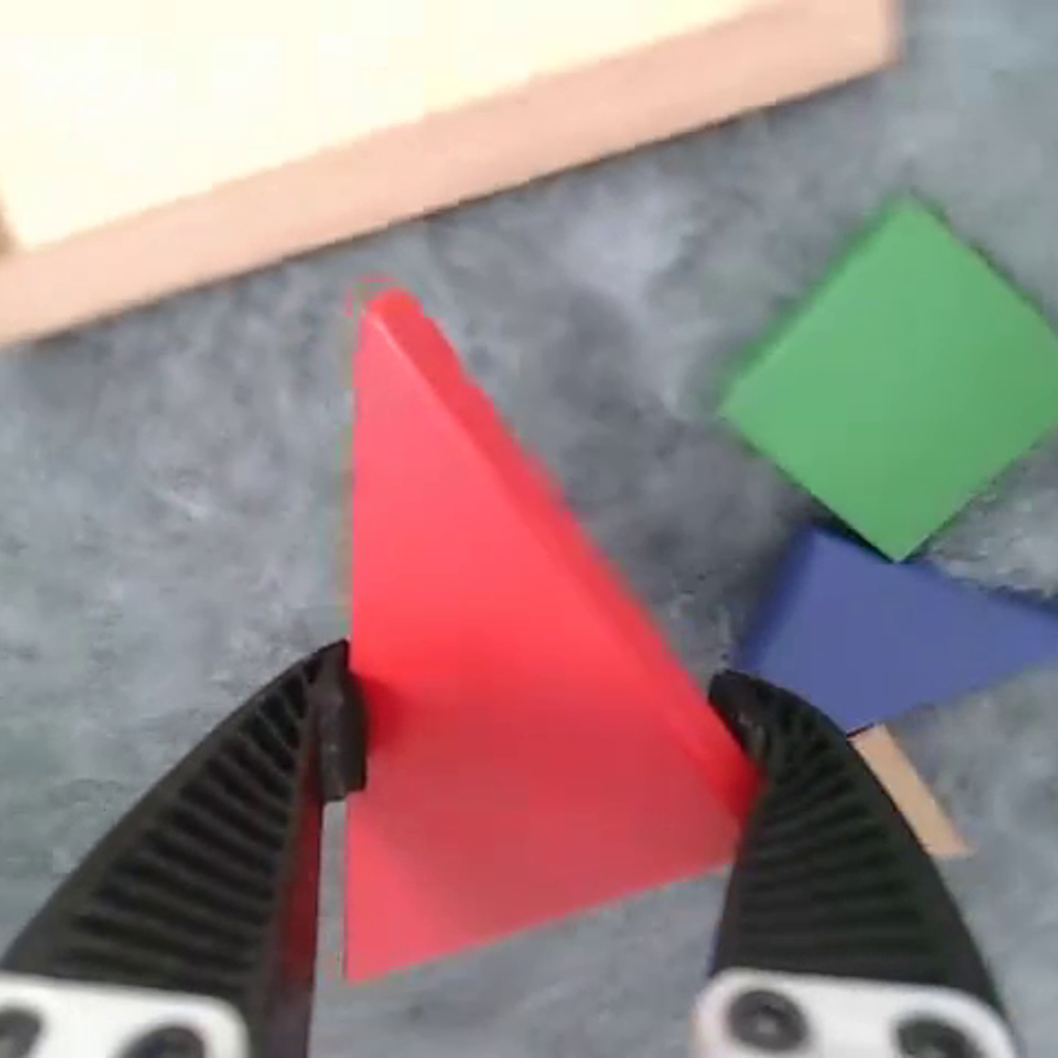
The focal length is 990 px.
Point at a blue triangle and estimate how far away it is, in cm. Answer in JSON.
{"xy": [891, 629], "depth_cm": 15.0}
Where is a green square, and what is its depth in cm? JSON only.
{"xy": [913, 382], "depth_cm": 13.3}
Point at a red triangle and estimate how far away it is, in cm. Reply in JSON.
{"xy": [494, 664], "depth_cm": 10.8}
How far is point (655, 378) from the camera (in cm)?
14.2
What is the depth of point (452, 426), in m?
0.095
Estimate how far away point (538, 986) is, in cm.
19.3
